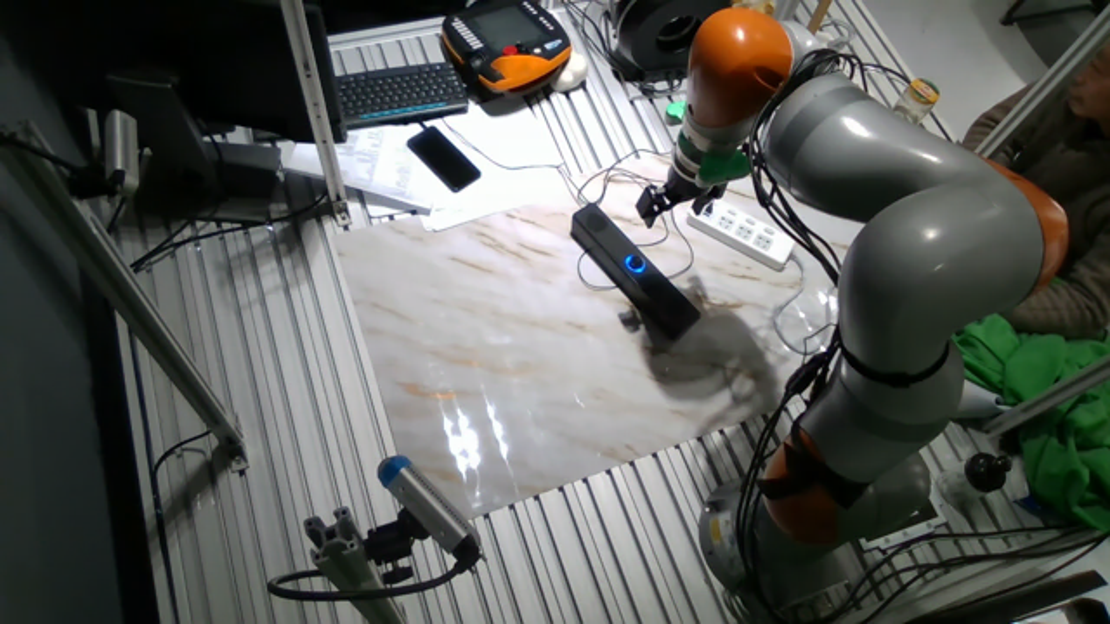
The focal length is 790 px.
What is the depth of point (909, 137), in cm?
81.2
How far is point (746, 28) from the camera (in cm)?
94.6
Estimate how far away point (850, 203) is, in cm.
84.8
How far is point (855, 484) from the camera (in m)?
0.911
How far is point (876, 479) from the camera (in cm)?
90.5
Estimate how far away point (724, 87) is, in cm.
97.4
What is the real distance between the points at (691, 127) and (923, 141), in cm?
35.0
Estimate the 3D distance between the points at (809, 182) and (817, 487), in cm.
35.8
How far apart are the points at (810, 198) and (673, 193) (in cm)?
39.1
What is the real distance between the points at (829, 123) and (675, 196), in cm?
43.0
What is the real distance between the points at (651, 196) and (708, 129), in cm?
19.1
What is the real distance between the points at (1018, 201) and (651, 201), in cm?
58.9
